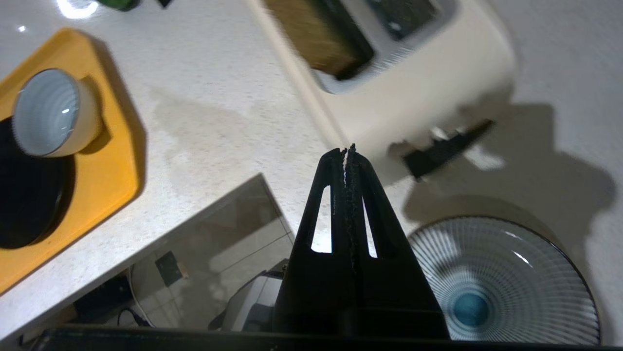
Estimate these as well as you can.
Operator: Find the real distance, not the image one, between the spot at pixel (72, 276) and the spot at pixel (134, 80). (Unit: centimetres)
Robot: Straight line: 30 centimetres.
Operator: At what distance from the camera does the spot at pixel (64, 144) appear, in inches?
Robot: Roughly 16 inches from the viewpoint.
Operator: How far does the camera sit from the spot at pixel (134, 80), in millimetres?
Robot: 466 millimetres.
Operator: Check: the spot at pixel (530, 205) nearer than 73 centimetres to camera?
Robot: Yes
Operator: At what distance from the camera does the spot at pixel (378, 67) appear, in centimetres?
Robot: About 20 centimetres from the camera.
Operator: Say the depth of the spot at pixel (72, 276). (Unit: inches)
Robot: Close to 18 inches.
